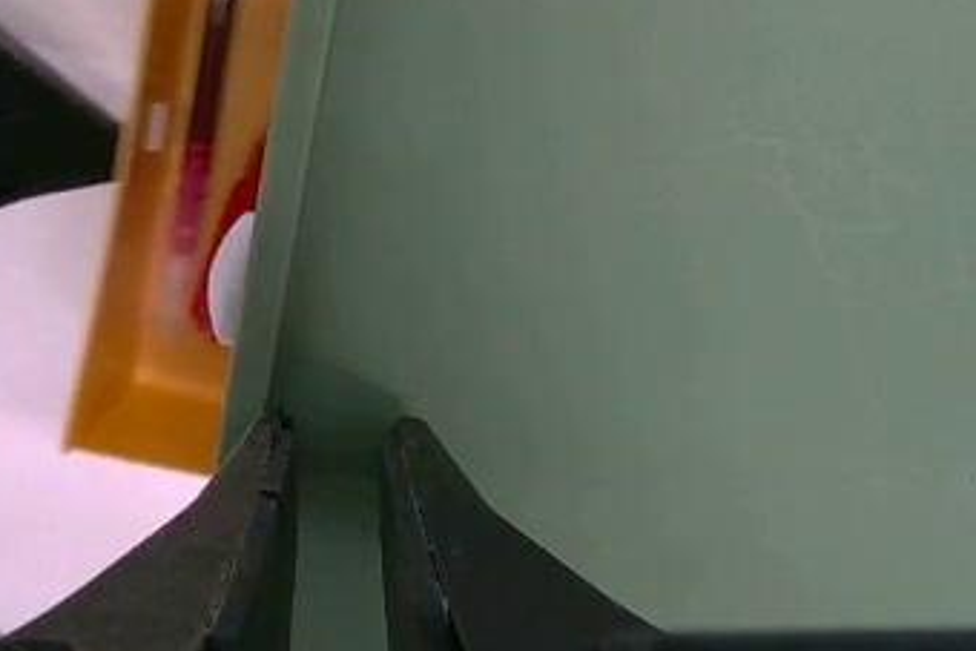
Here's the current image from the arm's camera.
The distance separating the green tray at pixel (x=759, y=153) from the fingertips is 2.6 inches.
